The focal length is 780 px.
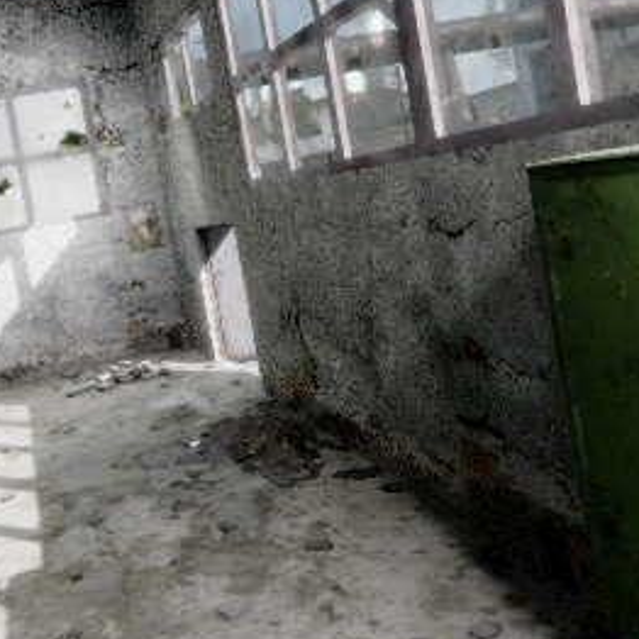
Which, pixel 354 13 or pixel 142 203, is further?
pixel 142 203

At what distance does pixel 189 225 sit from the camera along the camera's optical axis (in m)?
12.2

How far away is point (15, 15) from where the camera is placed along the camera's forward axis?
12.3 metres

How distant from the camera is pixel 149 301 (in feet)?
45.2

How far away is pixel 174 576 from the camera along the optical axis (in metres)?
5.65

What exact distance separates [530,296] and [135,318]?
999cm

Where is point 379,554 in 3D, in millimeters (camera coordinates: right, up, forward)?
(326, -1568, 5730)

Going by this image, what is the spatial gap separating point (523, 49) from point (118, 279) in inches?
1312

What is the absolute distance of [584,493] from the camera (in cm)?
396

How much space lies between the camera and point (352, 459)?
7570 mm

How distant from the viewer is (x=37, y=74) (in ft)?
41.2

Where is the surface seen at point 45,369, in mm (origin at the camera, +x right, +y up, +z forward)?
(-4857, -881, 13174)

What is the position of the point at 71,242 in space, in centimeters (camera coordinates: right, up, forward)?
(-439, 136, 1311)

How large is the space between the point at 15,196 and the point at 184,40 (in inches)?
1019

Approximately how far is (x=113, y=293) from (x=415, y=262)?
28.9ft

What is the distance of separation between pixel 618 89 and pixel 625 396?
44.6 meters

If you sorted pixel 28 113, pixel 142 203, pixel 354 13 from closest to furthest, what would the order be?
pixel 354 13 < pixel 142 203 < pixel 28 113

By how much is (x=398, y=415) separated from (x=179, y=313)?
26.2 feet

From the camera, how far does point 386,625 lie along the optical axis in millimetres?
4883

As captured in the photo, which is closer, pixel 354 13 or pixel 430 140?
pixel 430 140

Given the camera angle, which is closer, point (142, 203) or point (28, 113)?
point (142, 203)

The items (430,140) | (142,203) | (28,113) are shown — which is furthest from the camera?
(28,113)

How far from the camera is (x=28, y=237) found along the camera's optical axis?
504 inches
